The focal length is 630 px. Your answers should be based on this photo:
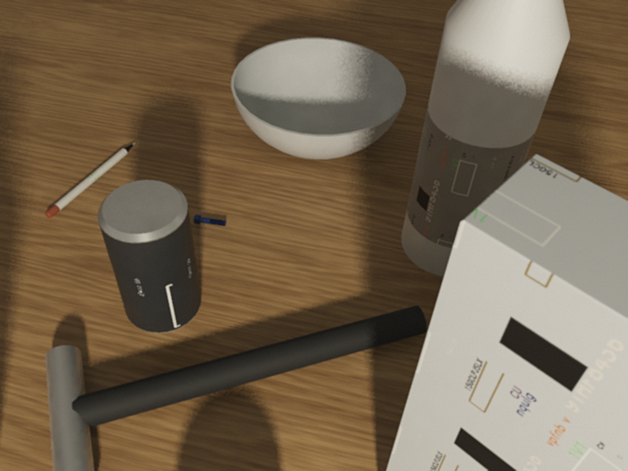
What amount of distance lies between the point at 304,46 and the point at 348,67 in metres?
0.058

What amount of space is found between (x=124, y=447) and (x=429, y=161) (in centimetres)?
32.7

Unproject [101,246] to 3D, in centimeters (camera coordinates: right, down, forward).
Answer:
(-20.3, 1.0, 60.3)

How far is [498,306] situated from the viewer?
10.12 inches

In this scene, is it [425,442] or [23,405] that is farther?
[23,405]

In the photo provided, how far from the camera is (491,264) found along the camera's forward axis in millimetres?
247

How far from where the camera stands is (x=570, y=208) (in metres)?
0.253

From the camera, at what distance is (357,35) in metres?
0.893

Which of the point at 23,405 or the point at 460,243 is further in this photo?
the point at 23,405

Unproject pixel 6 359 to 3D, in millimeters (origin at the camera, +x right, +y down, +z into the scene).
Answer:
(-251, 102, 514)

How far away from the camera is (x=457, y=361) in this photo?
297 mm

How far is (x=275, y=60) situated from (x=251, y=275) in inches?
11.58

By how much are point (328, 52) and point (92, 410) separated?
0.493 metres

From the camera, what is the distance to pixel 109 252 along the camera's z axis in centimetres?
47.6

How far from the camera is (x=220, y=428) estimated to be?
18.94 inches

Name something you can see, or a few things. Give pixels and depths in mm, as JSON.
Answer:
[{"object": "hammer", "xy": [196, 379], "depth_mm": 482}, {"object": "bowl", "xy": [318, 96], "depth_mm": 769}, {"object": "bolt", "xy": [208, 220], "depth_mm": 622}, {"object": "pen", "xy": [87, 182], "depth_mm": 653}]

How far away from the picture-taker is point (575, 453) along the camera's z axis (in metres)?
0.272

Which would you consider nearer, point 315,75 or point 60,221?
point 60,221
